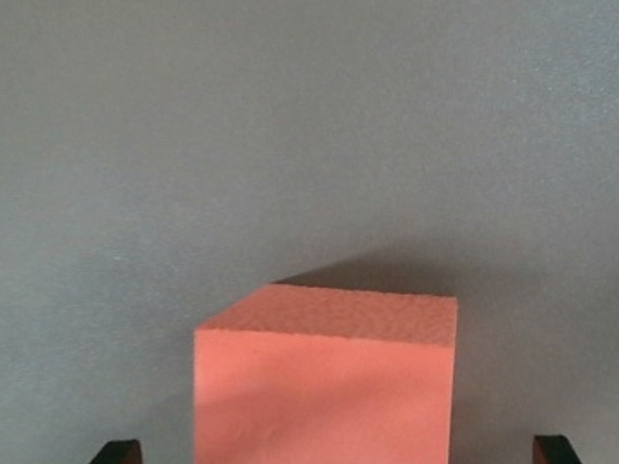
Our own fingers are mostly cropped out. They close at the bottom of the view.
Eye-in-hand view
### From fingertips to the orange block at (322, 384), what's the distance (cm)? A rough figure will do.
3

